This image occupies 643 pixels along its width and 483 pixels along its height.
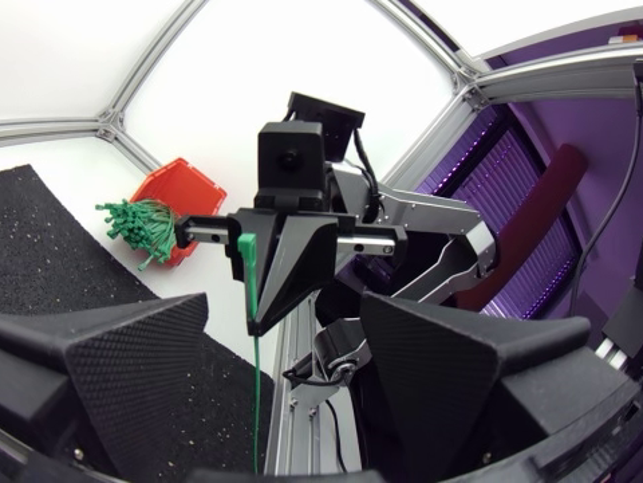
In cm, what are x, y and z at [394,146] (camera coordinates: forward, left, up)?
(75.7, -19.7, 24.4)

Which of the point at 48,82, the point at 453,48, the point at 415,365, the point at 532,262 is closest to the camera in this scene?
the point at 415,365

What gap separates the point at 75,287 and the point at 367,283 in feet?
4.696

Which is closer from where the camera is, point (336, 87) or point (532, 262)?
point (336, 87)

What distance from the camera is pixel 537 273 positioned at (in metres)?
2.962

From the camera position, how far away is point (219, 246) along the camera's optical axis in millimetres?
729

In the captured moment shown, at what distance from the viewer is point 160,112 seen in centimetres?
68.0

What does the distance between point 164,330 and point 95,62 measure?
74.4 cm

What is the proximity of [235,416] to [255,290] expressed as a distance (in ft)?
1.098

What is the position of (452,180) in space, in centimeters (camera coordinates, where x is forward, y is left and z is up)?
(256.3, -120.6, 53.1)

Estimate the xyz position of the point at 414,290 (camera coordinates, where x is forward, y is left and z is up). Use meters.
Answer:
(0.461, -0.148, -0.078)

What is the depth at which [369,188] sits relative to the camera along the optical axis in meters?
0.290

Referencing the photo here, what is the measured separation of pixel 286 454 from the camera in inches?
13.73

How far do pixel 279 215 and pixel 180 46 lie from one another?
73.5cm

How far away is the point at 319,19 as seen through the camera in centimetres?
62.7

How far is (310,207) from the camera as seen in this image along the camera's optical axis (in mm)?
203

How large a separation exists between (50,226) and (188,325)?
0.434m

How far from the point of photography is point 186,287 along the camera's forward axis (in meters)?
0.513

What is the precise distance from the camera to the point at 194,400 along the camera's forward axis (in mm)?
333

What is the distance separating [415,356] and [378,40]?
810 millimetres

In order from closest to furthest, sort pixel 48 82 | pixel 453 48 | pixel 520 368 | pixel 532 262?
pixel 520 368
pixel 48 82
pixel 453 48
pixel 532 262

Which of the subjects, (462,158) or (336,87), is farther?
(462,158)

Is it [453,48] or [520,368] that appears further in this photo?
[453,48]
